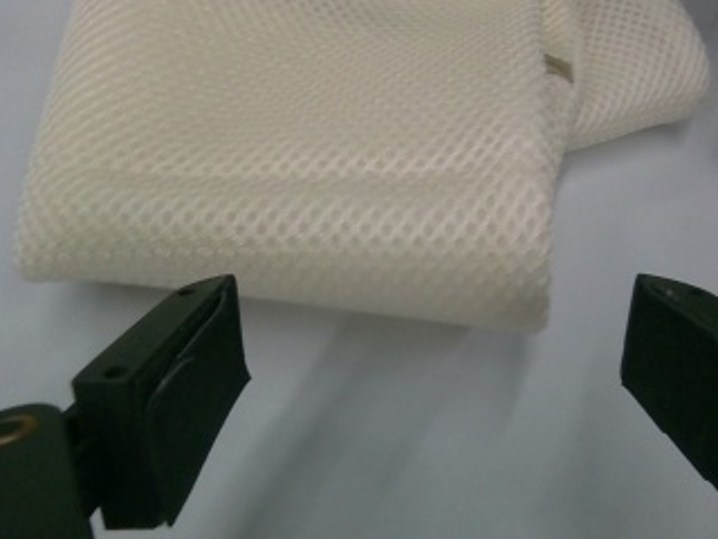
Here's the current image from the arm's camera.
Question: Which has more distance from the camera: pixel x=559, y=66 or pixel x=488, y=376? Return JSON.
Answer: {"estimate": "pixel x=559, y=66"}

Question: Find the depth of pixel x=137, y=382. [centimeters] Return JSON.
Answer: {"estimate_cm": 6.5}

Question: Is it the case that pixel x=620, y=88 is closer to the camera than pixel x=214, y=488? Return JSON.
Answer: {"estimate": false}

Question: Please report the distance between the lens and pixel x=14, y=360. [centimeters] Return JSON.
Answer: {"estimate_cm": 14.6}

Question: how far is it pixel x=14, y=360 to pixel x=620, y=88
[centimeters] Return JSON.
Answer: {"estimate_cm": 23.0}

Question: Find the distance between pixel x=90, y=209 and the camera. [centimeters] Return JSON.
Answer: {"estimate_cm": 13.9}

